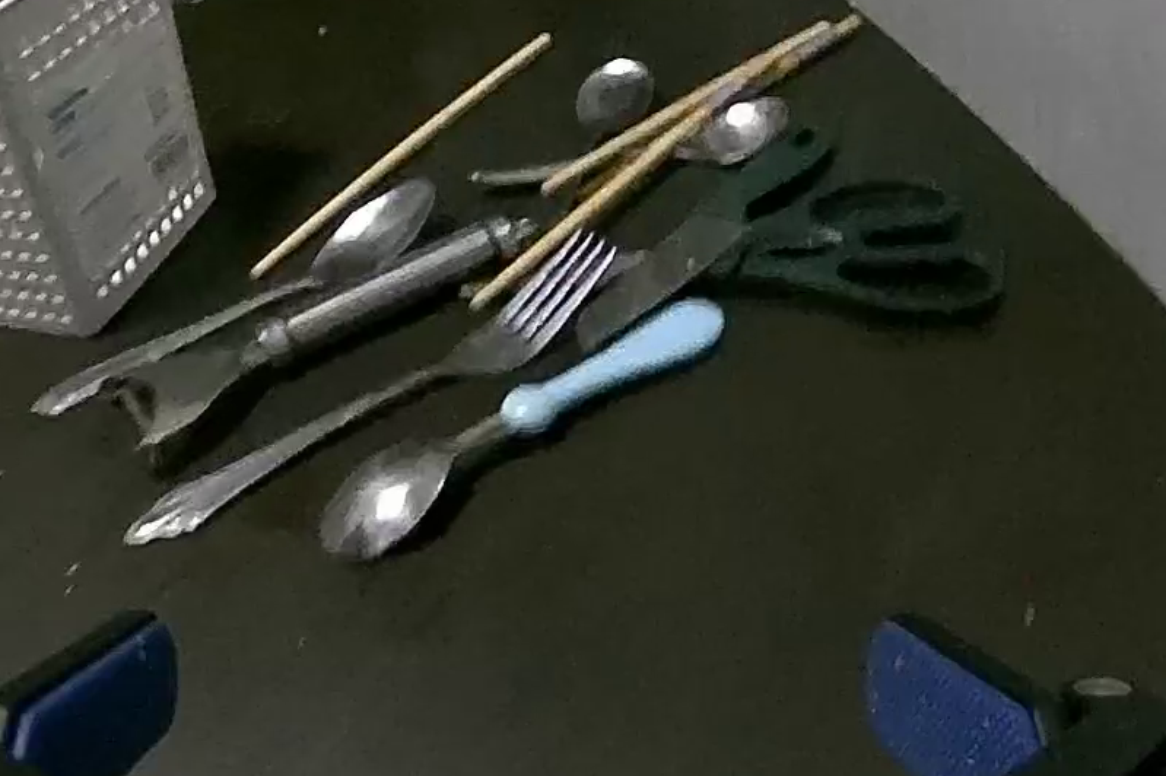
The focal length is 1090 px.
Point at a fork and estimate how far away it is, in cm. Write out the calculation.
Pixel: (577, 266)
Edges: (178, 536), (614, 257)
Size in the image = √((614 − 178)² + (536 − 257)²) = 518 px
True size ≈ 17.7 cm
Distance from the camera = focal length × true size / size in the image = 1090 × 17.7 / 518 = 37.2 cm
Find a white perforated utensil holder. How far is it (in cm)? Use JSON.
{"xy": [34, 101], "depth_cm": 34.6}
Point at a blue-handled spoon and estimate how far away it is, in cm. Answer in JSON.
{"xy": [399, 483], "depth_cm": 31.4}
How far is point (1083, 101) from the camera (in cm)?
39.0
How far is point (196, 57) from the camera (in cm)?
62.1
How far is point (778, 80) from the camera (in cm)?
51.9
